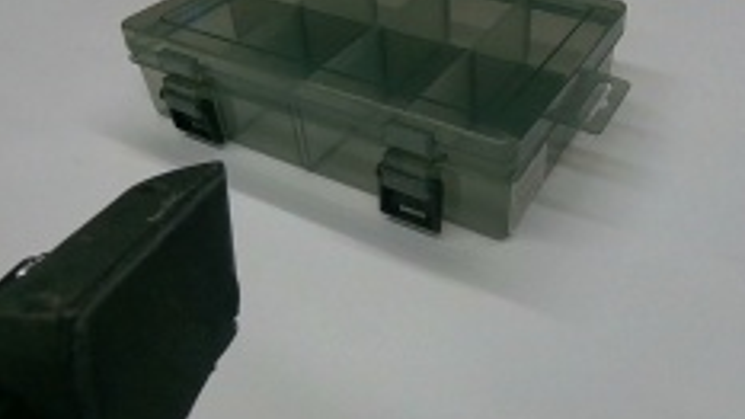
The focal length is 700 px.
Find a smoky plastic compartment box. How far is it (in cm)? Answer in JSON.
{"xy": [398, 68], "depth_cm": 33.4}
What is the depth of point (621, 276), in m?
0.259
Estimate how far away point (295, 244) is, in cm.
27.4
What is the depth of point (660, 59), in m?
0.380
